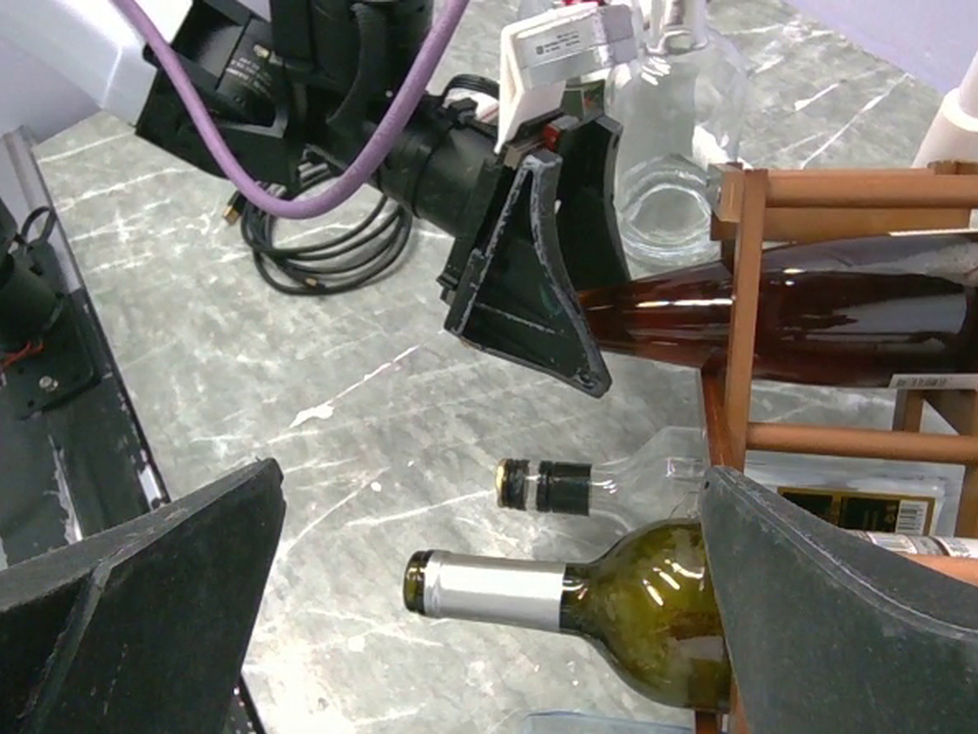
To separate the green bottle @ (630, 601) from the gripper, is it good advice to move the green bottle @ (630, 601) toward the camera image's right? Yes.
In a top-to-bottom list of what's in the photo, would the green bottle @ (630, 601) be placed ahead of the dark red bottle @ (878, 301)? No.
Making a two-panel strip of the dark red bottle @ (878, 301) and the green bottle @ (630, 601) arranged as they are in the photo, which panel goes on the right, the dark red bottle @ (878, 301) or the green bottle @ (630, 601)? The dark red bottle.
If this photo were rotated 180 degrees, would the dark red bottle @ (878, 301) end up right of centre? No.
